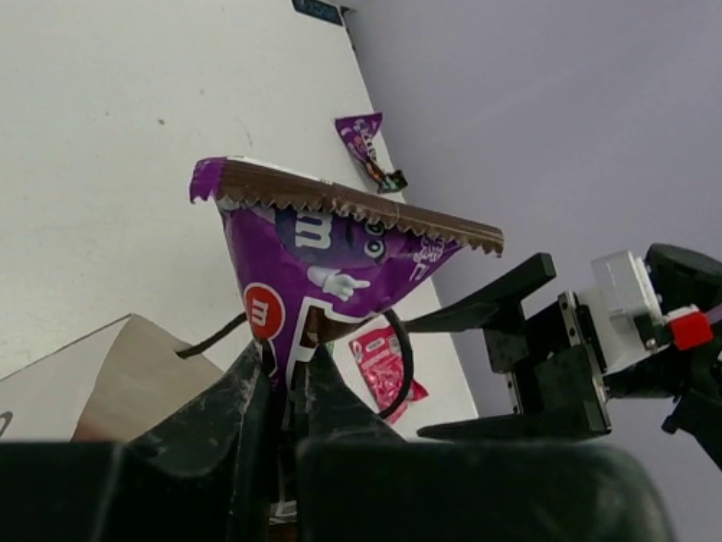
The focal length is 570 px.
Question: Can you tell how far pixel (567,149) is from the camera? (in mm) Format: JSON
Answer: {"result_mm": 765}

Question: The purple packet at (322,244) — depth? (in mm) Format: JSON
Answer: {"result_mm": 117}

Question: From the camera's point of view, which is nearer: pixel (42,410) or pixel (421,355)? Format: JSON
Answer: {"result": "pixel (42,410)"}

Question: How distant is the purple packet at (322,244) from pixel (62,182)? (in mm) Format: JSON
Answer: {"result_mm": 394}

Question: Where along the depth axis is pixel (320,244), counting from the camera? (in mm) Format: JSON
Answer: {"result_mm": 116}

Question: Determine whether pixel (309,182) is positioned at a distance of less than 49mm from the camera. Format: JSON
Answer: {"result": false}

